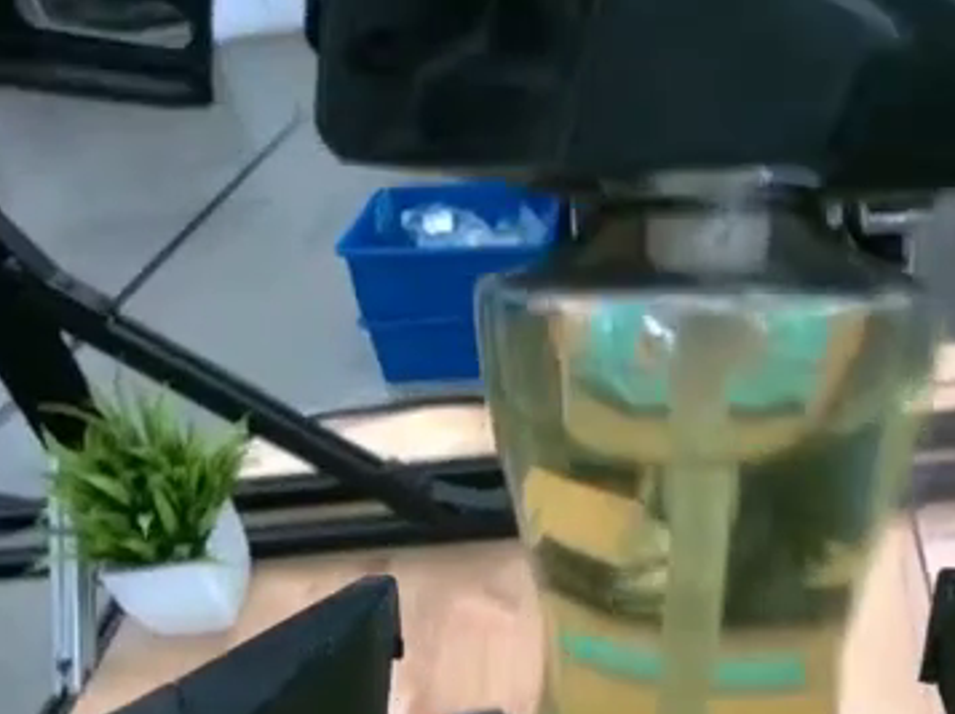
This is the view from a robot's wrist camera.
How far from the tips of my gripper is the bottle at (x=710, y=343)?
3.7 cm
